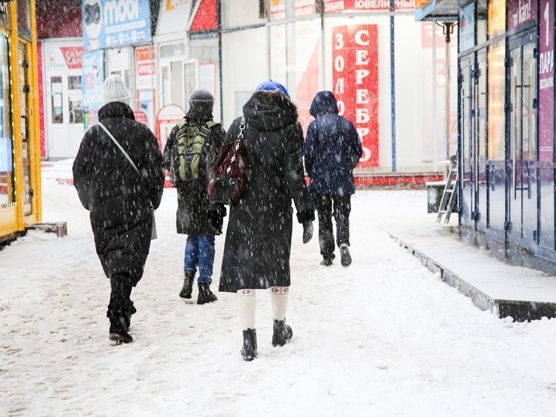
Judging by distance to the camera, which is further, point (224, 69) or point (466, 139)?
point (224, 69)

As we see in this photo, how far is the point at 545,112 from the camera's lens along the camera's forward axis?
8356 mm

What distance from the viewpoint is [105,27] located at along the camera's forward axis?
2719 cm

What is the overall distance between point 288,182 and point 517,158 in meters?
4.32

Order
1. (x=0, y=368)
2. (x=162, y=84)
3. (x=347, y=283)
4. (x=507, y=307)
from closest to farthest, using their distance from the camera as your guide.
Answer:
1. (x=0, y=368)
2. (x=507, y=307)
3. (x=347, y=283)
4. (x=162, y=84)

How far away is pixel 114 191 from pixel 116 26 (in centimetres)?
2132

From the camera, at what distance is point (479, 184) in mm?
11059

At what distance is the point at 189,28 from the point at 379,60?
5694 mm

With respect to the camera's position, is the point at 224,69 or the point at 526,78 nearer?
the point at 526,78

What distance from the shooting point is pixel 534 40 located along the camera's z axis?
8.65 meters

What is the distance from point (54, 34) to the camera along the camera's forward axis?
104 ft

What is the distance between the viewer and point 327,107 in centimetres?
975

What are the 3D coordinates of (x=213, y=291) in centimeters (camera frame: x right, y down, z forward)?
(-64, 83, 857)

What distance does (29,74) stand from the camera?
13643mm

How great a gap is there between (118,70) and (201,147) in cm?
2015

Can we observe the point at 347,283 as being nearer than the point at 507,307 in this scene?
No

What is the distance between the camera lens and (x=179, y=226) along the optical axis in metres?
7.80

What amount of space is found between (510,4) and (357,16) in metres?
11.4

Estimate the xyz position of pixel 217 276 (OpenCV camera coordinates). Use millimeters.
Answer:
(-659, 743, 9347)

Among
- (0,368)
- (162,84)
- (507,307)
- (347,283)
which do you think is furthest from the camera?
(162,84)

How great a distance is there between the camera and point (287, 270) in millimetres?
5848

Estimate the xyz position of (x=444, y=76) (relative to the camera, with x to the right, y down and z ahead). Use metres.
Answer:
(3.96, -3.14, 20.48)

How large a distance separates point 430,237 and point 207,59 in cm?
1309
